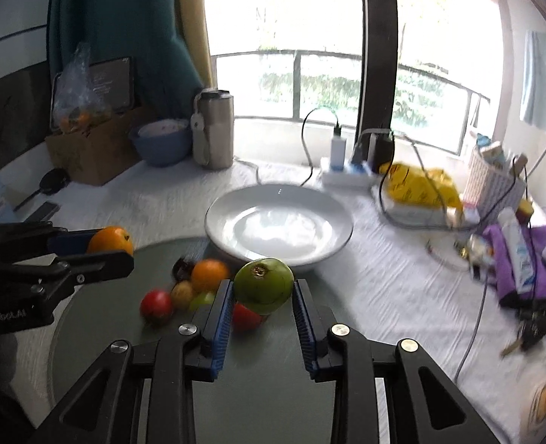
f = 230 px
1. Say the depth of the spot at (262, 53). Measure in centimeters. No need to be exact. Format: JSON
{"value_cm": 150}
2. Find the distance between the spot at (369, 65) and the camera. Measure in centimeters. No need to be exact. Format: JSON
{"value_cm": 36}
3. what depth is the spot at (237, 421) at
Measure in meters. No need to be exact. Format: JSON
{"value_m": 0.12}
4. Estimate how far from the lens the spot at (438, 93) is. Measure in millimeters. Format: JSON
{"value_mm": 1320}
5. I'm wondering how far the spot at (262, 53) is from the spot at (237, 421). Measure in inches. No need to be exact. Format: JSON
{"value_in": 80}
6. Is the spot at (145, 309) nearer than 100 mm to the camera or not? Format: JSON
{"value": false}
